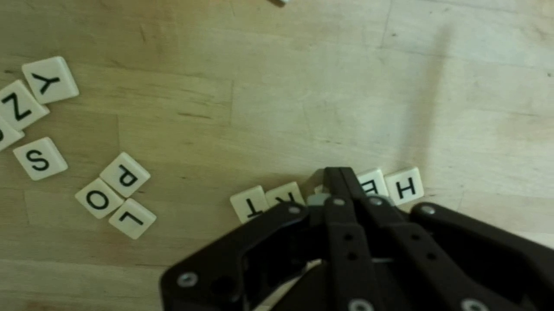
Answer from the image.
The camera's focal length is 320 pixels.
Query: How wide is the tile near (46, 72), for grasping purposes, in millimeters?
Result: That'd be about 20 mm.
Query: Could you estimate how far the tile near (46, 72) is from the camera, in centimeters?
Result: I'd say 14.7 cm.
